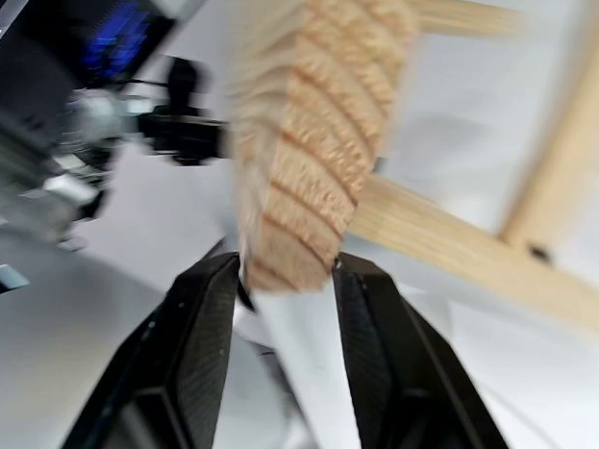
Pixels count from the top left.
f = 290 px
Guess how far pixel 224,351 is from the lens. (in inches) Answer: 3.1
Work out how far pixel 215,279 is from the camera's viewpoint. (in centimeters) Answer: 7.4
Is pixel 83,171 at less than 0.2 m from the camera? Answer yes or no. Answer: no
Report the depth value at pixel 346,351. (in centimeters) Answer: 7.9
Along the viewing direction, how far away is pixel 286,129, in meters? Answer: 0.083
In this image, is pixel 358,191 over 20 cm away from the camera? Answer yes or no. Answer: no
